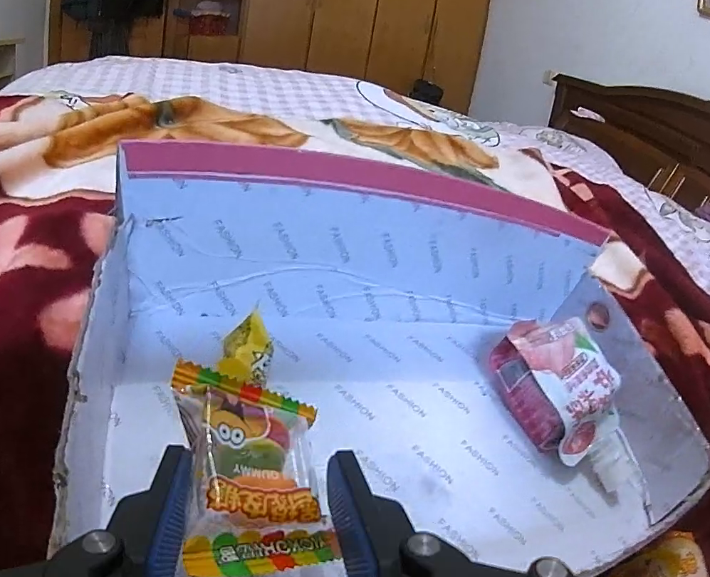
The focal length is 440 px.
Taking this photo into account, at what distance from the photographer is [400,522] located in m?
0.084

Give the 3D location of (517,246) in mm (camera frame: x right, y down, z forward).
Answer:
(93, -26, 235)

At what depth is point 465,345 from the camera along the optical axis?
9.77 inches

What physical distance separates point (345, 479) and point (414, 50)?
304.6 centimetres

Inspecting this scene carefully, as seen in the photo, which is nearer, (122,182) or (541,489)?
(122,182)

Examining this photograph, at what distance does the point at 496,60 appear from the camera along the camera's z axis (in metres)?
2.563

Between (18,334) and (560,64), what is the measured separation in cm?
264.2

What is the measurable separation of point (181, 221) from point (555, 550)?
0.718 feet

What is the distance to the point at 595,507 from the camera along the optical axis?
0.178 m

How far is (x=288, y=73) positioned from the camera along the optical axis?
36.30 inches

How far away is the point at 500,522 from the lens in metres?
0.159

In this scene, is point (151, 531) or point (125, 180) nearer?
point (151, 531)

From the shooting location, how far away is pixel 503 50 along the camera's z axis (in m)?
2.493

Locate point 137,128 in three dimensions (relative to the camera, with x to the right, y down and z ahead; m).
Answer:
(-0.258, -0.211, 0.474)

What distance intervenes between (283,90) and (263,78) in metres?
0.086

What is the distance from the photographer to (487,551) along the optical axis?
0.480 ft

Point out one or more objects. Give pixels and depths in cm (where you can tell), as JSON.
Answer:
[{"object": "small yellow candy", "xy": [250, 346], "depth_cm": 16.2}, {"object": "pink-and-white drink pouch", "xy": [556, 392], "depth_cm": 19.4}, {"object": "shallow pink box", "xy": [346, 175], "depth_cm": 18.3}, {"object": "gummy candy packet", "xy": [250, 467], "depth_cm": 9.7}, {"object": "wooden headboard", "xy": [702, 147]}]
